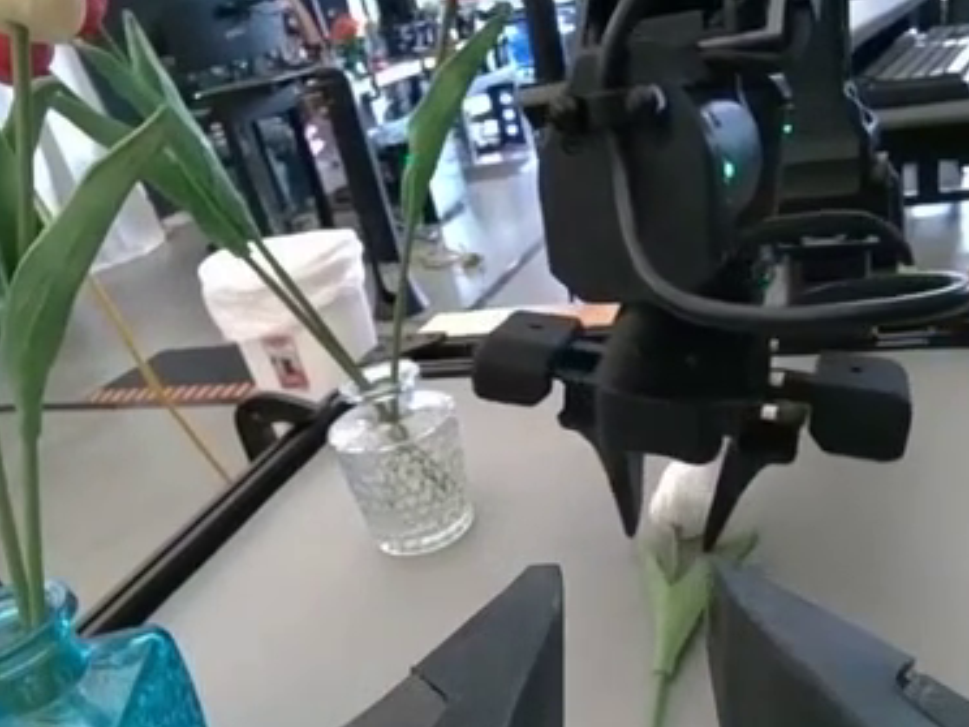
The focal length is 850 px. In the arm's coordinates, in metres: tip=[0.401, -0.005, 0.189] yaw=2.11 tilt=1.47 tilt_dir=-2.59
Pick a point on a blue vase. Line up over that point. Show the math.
Blue vase: pixel (42, 707)
Spot straight below the gripper: below the picture
Error right in the picture ≈ -0.189 m
Error up in the picture ≈ 0.114 m
Picture right, in the arm's axes = (cos(yaw), sin(yaw)) = (cos(2.11), sin(2.11)) = (-0.513, 0.858)
Picture up, in the arm's axes = (-sin(yaw), cos(yaw)) = (-0.858, -0.513)
Move = error right · picture right + error up · picture up = -0.189 · (-0.513, 0.858) + 0.114 · (-0.858, -0.513) = (-0.001, -0.221) m
New position = tip + move = (0.401, -0.005) + (-0.001, -0.221) = (0.400, -0.226) m
Length of the move = √((-0.001)² + (-0.221)²) = 0.221 m
Lined up already (within 0.02 m)? 0.221 ≥ 0.02, so no
